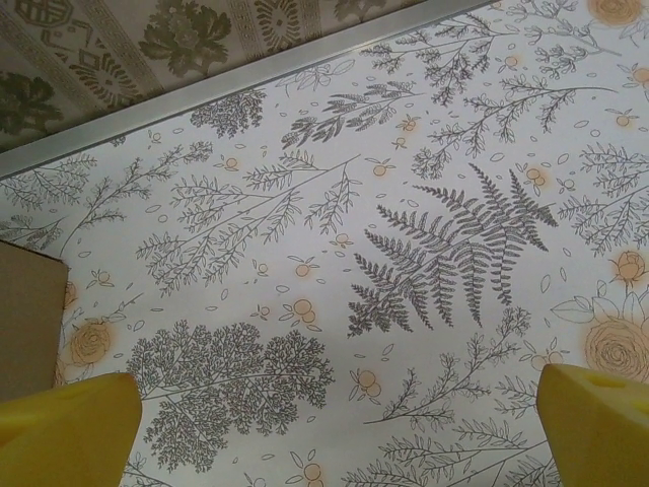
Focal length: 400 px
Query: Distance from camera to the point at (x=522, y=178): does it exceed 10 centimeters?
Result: yes
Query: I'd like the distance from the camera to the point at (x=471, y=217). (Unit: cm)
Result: 26.8
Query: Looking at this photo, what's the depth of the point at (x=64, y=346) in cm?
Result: 25.9
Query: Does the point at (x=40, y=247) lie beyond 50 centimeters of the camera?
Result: no
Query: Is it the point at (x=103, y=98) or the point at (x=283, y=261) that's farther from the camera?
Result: point at (x=103, y=98)
